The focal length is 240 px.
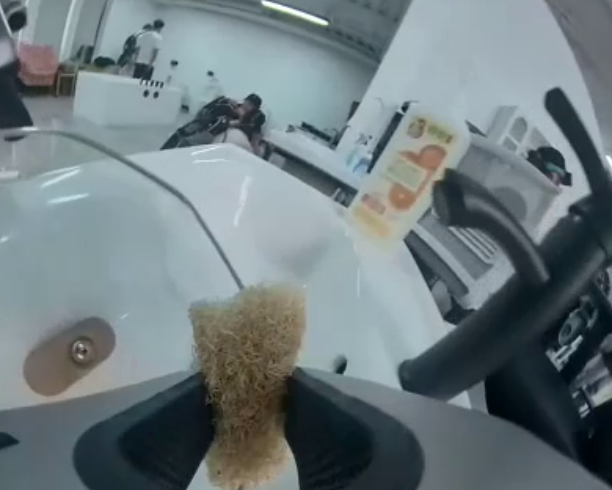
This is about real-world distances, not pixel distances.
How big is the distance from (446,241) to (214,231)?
0.926m

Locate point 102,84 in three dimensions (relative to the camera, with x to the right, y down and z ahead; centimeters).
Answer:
(-229.4, -199.0, 183.7)

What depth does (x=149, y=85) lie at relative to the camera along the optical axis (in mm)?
2406

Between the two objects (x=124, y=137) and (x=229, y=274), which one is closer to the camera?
(x=229, y=274)

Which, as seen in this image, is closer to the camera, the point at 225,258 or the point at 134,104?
the point at 225,258

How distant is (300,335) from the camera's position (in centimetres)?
9.6

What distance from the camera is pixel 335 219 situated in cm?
37.8

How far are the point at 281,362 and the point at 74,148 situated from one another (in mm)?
2774

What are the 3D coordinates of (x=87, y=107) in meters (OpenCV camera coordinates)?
(-2.642, -1.806, 1.931)

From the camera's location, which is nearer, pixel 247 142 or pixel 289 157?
pixel 289 157

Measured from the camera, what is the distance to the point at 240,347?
85mm

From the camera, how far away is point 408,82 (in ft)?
5.180

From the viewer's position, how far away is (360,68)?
12.944 ft

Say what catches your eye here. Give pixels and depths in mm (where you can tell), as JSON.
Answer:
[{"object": "orange-printed packet", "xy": [415, 175], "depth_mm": 322}, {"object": "lid", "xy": [51, 245]}]

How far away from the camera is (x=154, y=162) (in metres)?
0.232

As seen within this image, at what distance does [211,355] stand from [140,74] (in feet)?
17.403

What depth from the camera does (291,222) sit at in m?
0.374

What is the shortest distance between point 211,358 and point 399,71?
2082 mm
